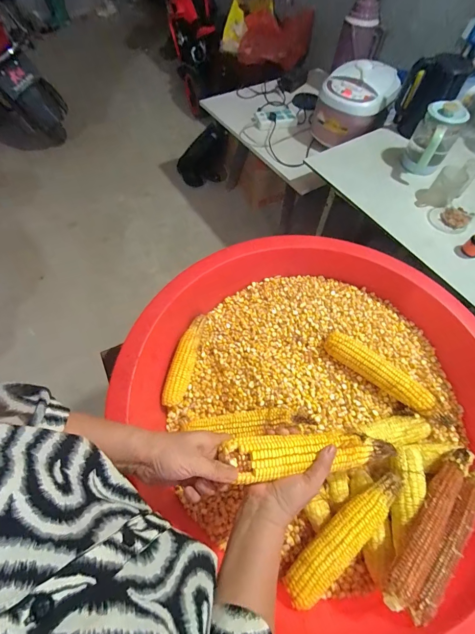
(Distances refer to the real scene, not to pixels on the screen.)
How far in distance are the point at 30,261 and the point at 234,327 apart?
4.916ft

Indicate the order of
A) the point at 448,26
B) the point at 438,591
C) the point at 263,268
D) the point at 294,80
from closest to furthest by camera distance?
the point at 438,591, the point at 263,268, the point at 448,26, the point at 294,80

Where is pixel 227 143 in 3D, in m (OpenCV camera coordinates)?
(-0.056, -1.024, 1.773)

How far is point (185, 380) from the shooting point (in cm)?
60.3

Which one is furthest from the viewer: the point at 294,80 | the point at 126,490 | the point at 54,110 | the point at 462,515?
the point at 54,110

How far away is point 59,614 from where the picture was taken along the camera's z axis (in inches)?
6.82

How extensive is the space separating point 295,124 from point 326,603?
1.59 m

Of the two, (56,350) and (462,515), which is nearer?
(462,515)

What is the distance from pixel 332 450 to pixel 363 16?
1733mm

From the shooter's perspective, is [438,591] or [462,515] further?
[462,515]

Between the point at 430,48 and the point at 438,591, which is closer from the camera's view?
the point at 438,591

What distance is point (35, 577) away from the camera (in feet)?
0.59

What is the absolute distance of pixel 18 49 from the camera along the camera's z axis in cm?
147.7

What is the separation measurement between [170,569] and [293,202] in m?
1.69

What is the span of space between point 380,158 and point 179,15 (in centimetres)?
198.9

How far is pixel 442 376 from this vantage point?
60.8 centimetres

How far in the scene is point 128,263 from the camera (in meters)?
1.68

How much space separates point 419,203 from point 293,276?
0.57 m

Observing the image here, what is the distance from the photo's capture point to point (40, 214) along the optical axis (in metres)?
1.73

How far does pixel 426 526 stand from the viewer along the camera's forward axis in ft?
1.38

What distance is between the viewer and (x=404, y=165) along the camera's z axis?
1024 millimetres

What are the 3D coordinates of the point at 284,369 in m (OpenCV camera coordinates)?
(0.096, 0.108, 0.614)

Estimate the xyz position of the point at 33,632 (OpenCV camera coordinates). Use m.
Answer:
(-0.110, 0.169, 0.161)
